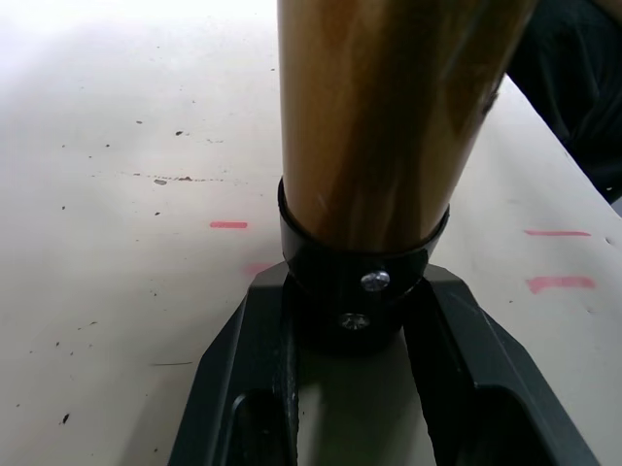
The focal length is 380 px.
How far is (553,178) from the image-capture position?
148 millimetres

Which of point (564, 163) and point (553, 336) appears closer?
point (553, 336)

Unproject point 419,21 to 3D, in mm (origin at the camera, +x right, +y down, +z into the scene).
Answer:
(12, -23, 41)

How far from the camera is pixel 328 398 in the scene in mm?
84

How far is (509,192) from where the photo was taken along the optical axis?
0.458ft

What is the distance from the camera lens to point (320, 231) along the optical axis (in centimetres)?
6.2

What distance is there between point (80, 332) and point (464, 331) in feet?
0.29

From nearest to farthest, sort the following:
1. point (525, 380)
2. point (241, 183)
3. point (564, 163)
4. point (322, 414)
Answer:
1. point (525, 380)
2. point (322, 414)
3. point (241, 183)
4. point (564, 163)

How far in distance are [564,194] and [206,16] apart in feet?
0.71

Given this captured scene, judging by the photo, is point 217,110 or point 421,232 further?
point 217,110

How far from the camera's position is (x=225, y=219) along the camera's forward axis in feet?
0.40

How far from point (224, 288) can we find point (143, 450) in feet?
0.13

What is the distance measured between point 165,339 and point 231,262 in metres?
0.03

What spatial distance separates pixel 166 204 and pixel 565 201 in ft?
0.46

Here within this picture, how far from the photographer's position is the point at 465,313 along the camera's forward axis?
0.07 meters

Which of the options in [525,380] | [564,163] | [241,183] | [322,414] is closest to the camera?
[525,380]

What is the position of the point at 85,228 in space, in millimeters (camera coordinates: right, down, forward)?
(-68, -1, 115)

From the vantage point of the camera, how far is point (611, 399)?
0.293 feet

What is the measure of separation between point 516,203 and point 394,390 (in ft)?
0.29

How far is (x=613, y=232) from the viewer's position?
129 mm

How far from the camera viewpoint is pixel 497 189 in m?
0.14

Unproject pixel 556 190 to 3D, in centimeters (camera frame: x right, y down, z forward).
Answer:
(9.4, -1.6, 14.3)

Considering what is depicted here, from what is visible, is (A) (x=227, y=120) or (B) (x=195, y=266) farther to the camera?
(A) (x=227, y=120)
